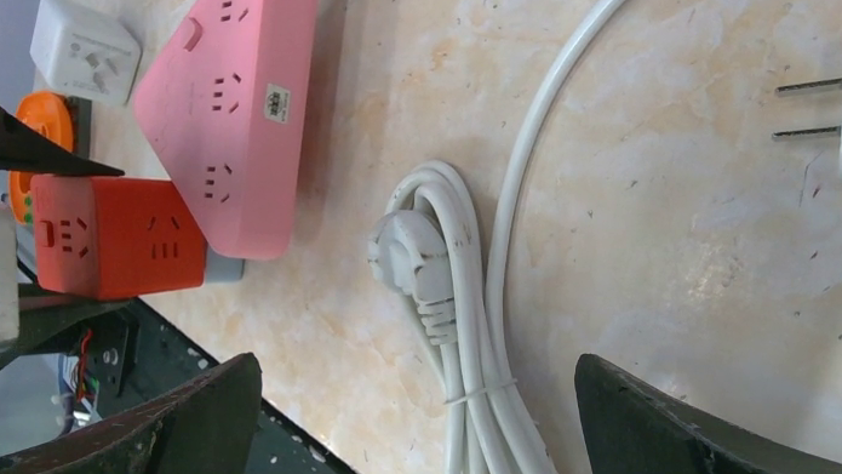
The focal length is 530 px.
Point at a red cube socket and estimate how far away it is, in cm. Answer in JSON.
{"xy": [116, 232], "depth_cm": 25.2}
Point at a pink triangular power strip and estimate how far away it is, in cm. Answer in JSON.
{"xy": [219, 96], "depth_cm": 25.6}
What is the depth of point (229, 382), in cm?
12.3
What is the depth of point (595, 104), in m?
0.19
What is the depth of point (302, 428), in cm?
29.9
